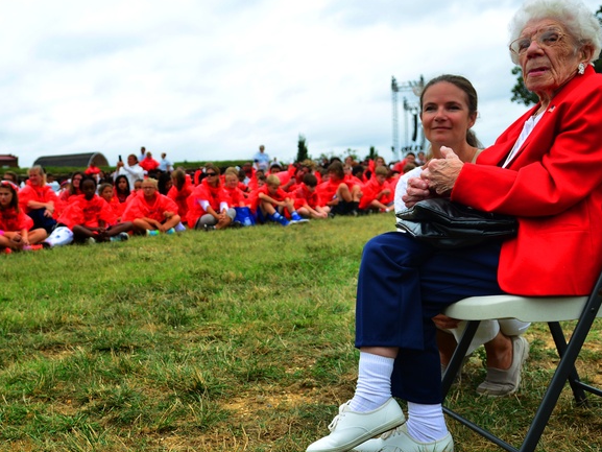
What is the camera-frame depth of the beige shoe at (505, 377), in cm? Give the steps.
Edge pixels: (522, 336), (494, 396)
Real size parallel to the image plane: about 31.1 cm
Size in pixels = sqrt((522 - 494)^2 + (396 - 336)^2) = 66 px
Focal length: about 690 px
Distance = focal length * real size / size in pixels = 690 * 31.1 / 66 = 325.1 cm
